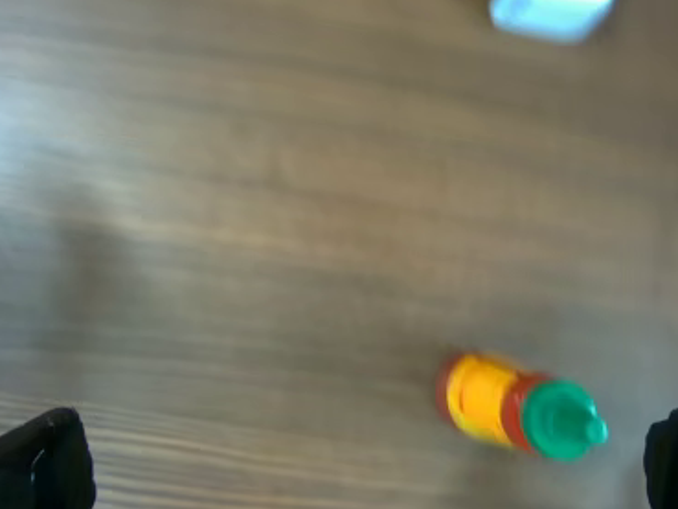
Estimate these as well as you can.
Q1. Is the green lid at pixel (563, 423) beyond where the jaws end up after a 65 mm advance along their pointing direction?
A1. Yes.

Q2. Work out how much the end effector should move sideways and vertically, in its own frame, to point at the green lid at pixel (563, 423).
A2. Right 95 mm and down 152 mm.

